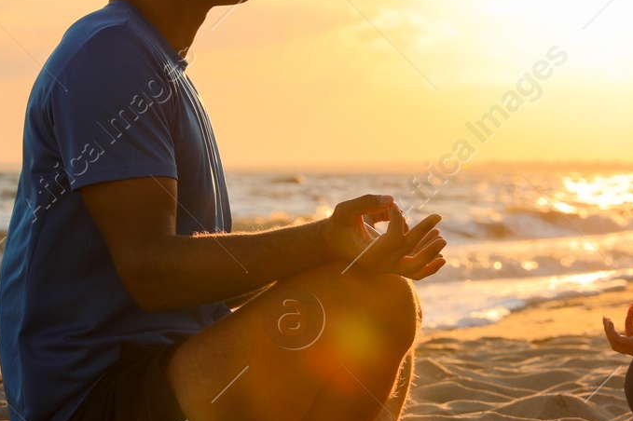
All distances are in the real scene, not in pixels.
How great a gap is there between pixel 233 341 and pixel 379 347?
15.7 inches

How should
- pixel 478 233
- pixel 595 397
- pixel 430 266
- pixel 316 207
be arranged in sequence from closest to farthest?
pixel 430 266 → pixel 595 397 → pixel 478 233 → pixel 316 207

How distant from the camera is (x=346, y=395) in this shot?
272 centimetres

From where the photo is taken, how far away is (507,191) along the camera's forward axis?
3203 cm

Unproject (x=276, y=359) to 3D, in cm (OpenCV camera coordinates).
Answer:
(-9, 35, 245)

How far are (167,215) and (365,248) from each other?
49 centimetres

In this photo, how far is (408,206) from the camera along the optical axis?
25525 millimetres

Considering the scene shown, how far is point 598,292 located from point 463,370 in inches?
185

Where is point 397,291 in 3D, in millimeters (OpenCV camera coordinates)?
(212, 208, 2589)

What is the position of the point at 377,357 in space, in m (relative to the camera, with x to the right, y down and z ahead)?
(0.16, 0.38, 2.65)

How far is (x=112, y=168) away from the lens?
97.5 inches

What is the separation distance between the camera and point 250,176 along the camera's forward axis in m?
39.1

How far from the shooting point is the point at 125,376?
8.69 feet

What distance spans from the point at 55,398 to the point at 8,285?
0.32 meters

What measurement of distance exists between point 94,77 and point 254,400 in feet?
2.89

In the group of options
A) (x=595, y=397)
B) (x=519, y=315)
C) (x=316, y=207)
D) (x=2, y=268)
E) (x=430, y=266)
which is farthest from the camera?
(x=316, y=207)

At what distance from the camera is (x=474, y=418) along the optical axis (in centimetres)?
404

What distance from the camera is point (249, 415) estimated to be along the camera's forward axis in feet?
8.35

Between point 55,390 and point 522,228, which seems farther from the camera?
point 522,228

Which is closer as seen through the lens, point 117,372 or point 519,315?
point 117,372

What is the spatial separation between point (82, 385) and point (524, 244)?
13.0m

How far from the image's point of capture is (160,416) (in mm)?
2581

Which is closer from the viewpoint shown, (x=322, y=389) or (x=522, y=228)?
(x=322, y=389)
